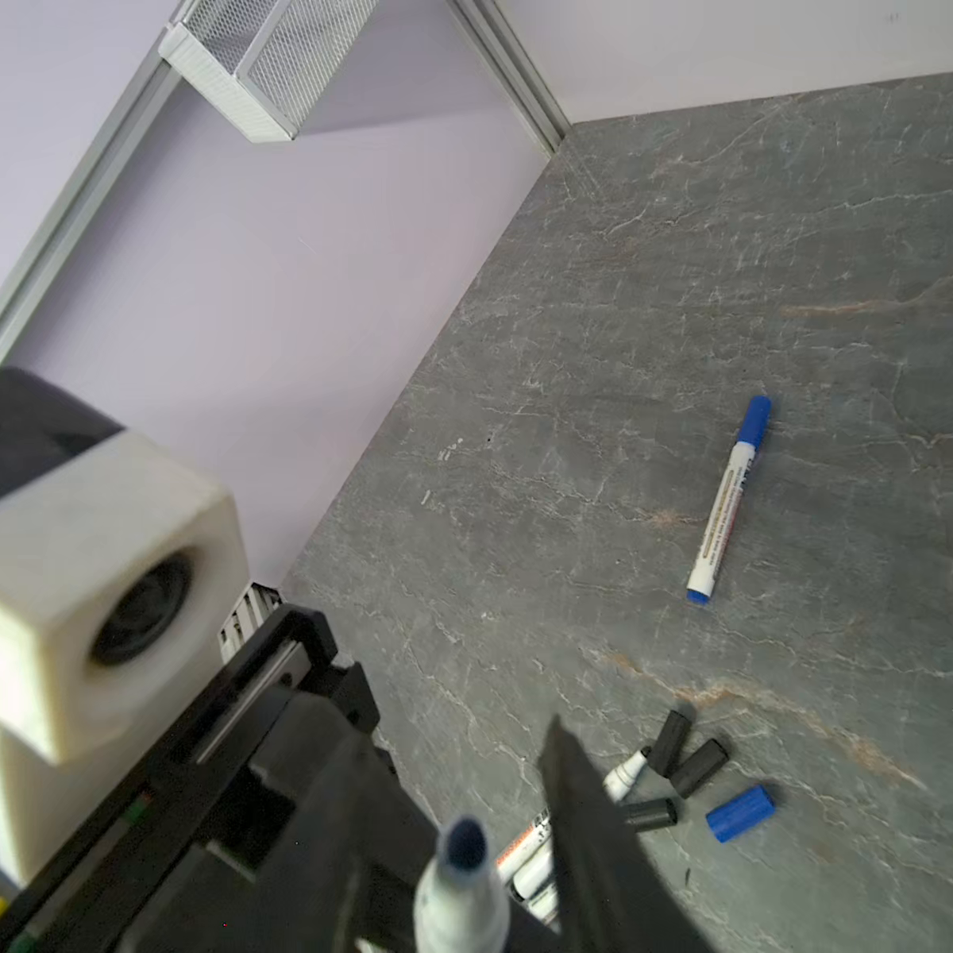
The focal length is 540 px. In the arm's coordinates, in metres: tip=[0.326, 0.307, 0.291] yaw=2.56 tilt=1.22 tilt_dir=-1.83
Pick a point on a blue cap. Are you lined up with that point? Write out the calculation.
Blue cap: pixel (738, 816)
Spot straight below the gripper: (815, 832)
Offset right in the image ≈ -0.032 m
Offset up in the image ≈ 0.008 m
Image right, in the arm's axes = (cos(yaw), sin(yaw)) = (cos(2.56), sin(2.56)) = (-0.836, 0.549)
Image up, in the arm's axes = (-sin(yaw), cos(yaw)) = (-0.549, -0.836)
Move = offset right * image right + offset up * image up = -0.032 * (-0.836, 0.549) + 0.008 * (-0.549, -0.836) = (0.022, -0.024) m
Target = tip + move = (0.326, 0.307) + (0.022, -0.024) = (0.348, 0.283) m
Length of the move = sqrt(0.022^2 + (-0.024)^2) = 0.033 m
Lined up (within 0.02 m)? 0.033 >= 0.02, so no
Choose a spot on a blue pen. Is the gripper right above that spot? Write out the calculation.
Blue pen: pixel (727, 501)
Spot straight below the gripper: (815, 832)
Offset right in the image ≈ 0.013 m (as if seen from straight overhead; perspective puts the point's pixel left of the landing spot)
Offset up in the image ≈ 0.170 m
Image right, in the arm's axes = (cos(yaw), sin(yaw)) = (cos(2.56), sin(2.56)) = (-0.836, 0.549)
Image up, in the arm's axes = (-sin(yaw), cos(yaw)) = (-0.549, -0.836)
Move = offset right * image right + offset up * image up = 0.013 * (-0.836, 0.549) + 0.170 * (-0.549, -0.836) = (-0.104, -0.135) m
Target = tip + move = (0.326, 0.307) + (-0.104, -0.135) = (0.222, 0.172) m
Length of the move = sqrt((-0.104)^2 + (-0.135)^2) = 0.170 m
Lined up (within 0.02 m)? 0.170 >= 0.02, so no
